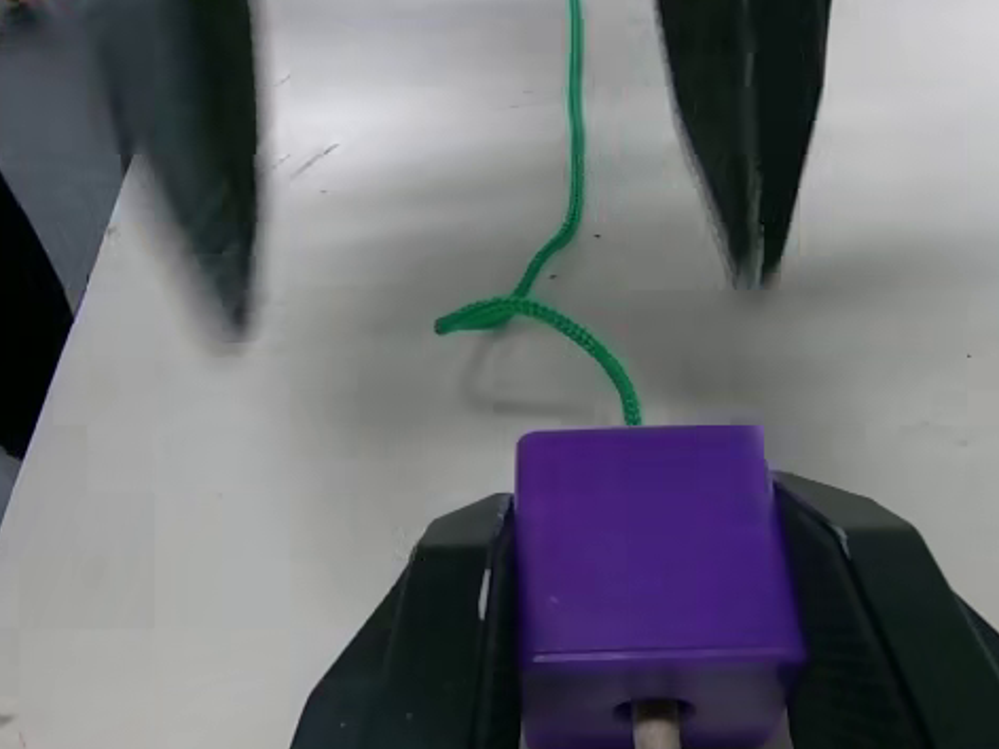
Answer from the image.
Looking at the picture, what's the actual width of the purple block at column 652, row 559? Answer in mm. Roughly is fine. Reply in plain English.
From the image, the width of the purple block at column 652, row 559 is estimated at 27 mm.

